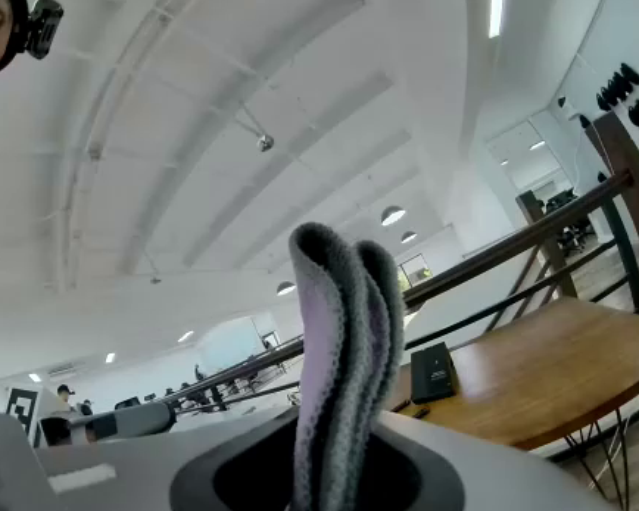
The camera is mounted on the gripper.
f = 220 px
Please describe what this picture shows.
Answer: The picture shows a folded grey and purple cloth held upright in the foreground of a large white room, with a dark railing, a wooden table and ceiling lights behind it.
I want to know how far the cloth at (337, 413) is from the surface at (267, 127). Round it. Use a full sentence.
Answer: The distance of the cloth at (337, 413) from the surface at (267, 127) is about 4.1 metres.
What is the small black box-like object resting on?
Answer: The small black box-like object is resting on the wooden table.
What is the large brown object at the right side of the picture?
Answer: It is a table with a wooden top.
